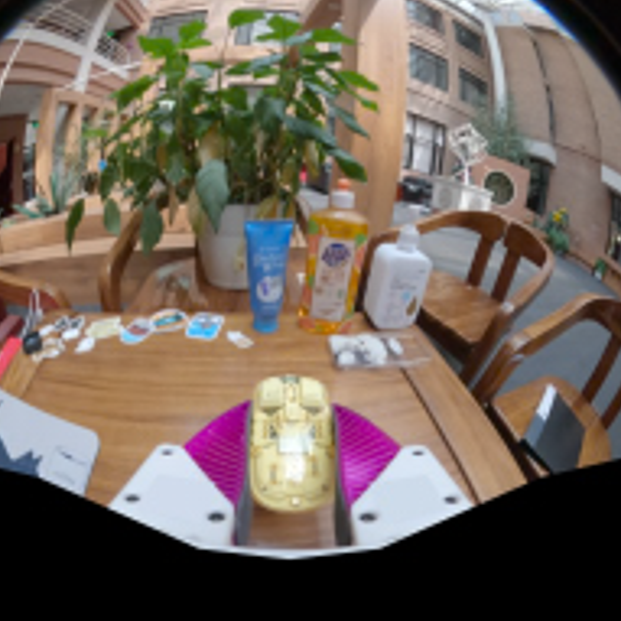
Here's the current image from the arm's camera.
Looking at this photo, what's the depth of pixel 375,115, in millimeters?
1185 mm
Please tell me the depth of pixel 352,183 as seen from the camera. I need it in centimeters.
136.1 cm
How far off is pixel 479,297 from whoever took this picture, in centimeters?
107.3 cm
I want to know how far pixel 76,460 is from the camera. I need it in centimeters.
17.0 cm
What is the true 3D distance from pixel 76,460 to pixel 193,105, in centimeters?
77.5 cm
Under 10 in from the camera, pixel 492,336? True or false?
false
